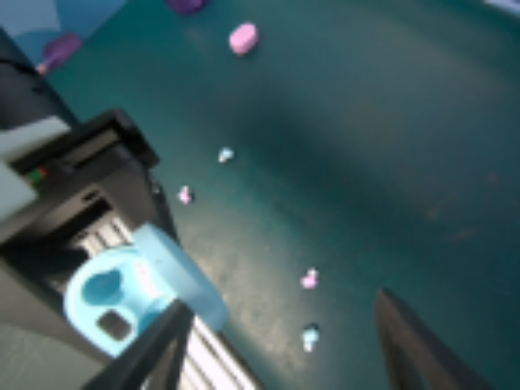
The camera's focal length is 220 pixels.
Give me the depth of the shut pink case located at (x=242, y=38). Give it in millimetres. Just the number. 424
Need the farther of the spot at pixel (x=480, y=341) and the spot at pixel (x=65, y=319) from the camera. spot at pixel (x=480, y=341)
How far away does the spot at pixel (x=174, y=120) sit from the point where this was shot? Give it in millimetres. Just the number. 442
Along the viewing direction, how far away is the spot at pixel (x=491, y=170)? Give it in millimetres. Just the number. 311
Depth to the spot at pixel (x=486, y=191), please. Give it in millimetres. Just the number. 307
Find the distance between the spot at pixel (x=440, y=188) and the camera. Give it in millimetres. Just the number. 321
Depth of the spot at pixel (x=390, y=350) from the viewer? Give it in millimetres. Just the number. 85
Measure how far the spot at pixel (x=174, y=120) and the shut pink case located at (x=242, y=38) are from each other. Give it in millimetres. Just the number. 203
